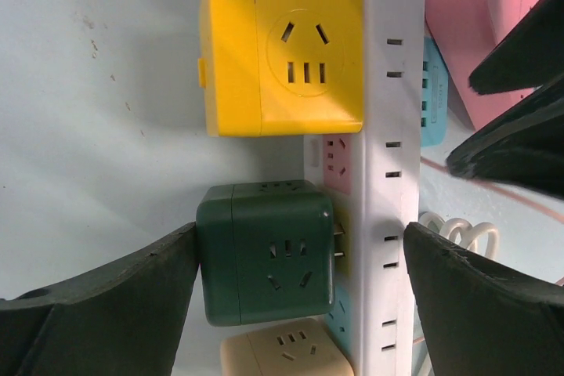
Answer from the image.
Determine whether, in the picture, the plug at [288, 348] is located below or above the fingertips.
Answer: below
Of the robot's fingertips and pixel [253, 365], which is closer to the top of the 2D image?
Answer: the robot's fingertips
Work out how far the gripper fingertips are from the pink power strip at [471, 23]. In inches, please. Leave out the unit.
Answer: 5.6
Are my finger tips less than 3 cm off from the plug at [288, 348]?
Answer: no
